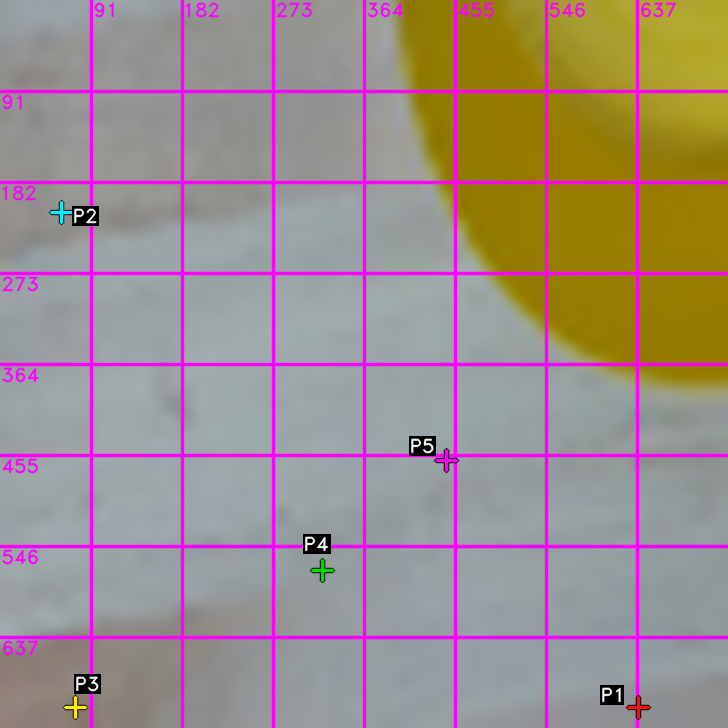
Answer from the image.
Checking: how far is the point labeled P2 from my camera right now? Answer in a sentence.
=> I'd estimate 378 millimetres.
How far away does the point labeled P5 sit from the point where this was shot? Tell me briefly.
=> Roughly 393 millimetres.
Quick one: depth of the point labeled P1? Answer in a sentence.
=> The depth is 414 millimetres.
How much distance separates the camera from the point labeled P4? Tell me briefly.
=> Depth: 407 millimetres.
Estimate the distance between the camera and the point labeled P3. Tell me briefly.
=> About 427 millimetres.
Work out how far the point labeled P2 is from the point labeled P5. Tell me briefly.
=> 95 millimetres
